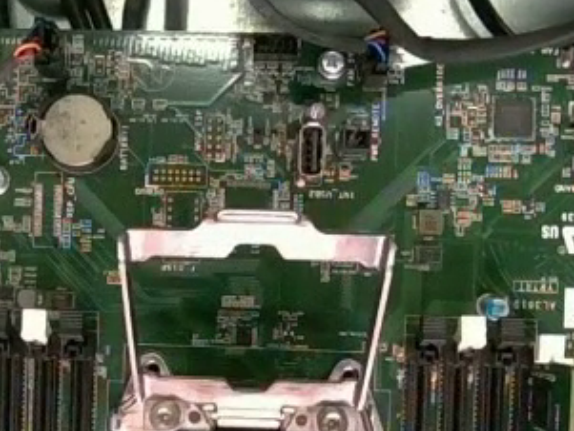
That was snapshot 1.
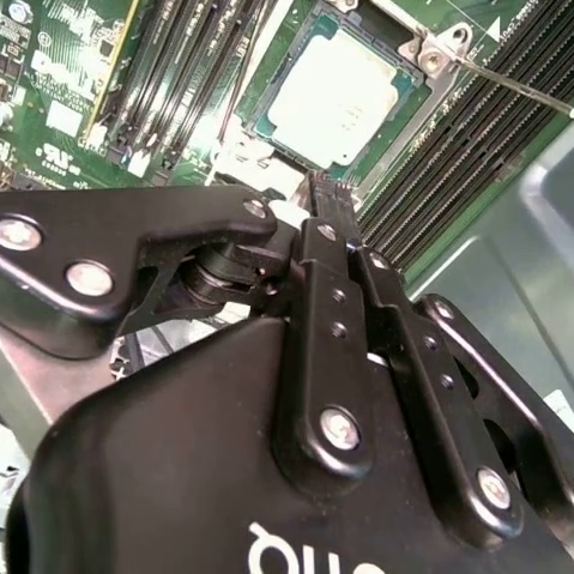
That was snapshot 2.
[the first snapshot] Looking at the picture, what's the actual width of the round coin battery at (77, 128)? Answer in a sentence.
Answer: The true width of the round coin battery at (77, 128) is 0.9 inches.
